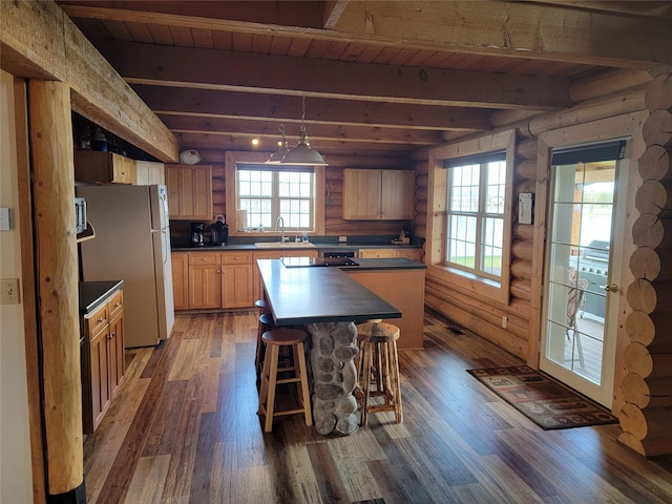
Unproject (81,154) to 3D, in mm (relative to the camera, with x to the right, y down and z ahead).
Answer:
(-2246, -857, 3986)

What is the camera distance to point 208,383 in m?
3.72

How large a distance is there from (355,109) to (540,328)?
2.59 metres

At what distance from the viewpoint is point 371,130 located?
5.58 m

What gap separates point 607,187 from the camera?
129 inches

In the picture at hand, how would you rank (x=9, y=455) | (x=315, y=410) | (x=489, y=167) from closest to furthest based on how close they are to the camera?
(x=9, y=455) → (x=315, y=410) → (x=489, y=167)

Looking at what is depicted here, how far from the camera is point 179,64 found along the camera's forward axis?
2844mm

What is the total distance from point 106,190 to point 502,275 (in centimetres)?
393

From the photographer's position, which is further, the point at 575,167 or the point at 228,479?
the point at 575,167

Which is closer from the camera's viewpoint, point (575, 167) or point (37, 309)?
point (37, 309)

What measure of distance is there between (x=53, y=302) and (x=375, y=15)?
1.97 meters

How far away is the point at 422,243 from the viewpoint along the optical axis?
6555 mm

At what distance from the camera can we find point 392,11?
2.05 metres

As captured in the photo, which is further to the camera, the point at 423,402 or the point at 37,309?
the point at 423,402

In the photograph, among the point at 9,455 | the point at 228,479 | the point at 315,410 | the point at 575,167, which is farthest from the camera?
the point at 575,167

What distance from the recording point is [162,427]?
299cm

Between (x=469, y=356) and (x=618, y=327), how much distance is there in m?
1.50

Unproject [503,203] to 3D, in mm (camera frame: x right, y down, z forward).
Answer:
(1773, -517, 4785)

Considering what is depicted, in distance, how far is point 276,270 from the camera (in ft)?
13.7

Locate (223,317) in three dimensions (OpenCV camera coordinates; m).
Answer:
(-1.45, 0.85, 5.82)

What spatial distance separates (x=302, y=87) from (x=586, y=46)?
167 centimetres

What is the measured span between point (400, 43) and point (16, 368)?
2.31 metres

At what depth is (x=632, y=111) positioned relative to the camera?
118 inches
